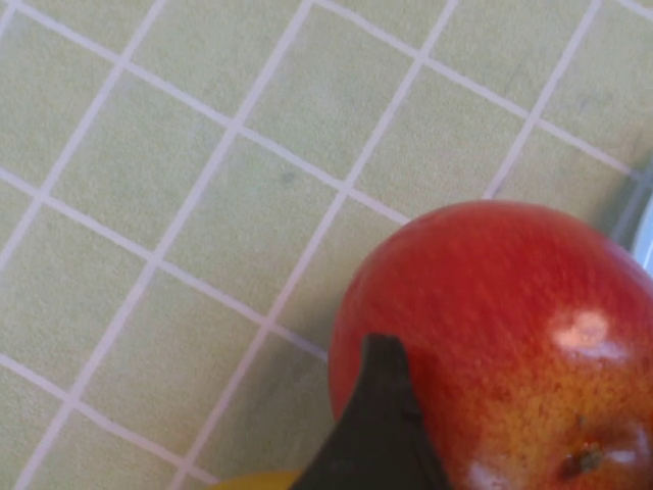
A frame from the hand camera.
(1) In the actual world, pixel <140, 38> is how far from pixel <242, 279>, in cm? Just the number.
Solution: 8.3
(2) From pixel <108, 215>, how far is pixel <228, 275>, in cm? Just the number.
Solution: 4.1
(3) Range to pixel <140, 38>, in cm? Just the number.
Solution: 19.7
(4) I'm trying to figure out if pixel <355, 264> or pixel <399, 420> is closer to the camera. Which?
Solution: pixel <399, 420>
(5) Compute the depth of pixel <228, 275> in camera coordinates. Measure in cm. Just the number.
Solution: 19.0
(6) What's the distance to pixel <108, 215> from the camera position, in cm? Just the number.
Solution: 19.2
